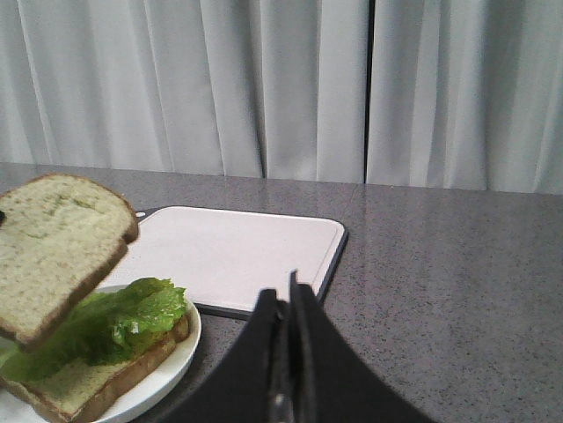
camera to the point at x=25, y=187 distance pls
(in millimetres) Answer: 367 millimetres.
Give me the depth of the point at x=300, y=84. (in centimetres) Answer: 76.5 centimetres.
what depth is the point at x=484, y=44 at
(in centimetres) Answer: 63.9 centimetres.
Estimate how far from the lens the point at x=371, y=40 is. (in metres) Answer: 0.703 metres.
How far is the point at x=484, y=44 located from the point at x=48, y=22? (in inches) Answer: 31.0 inches.
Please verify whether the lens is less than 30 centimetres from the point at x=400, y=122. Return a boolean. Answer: False
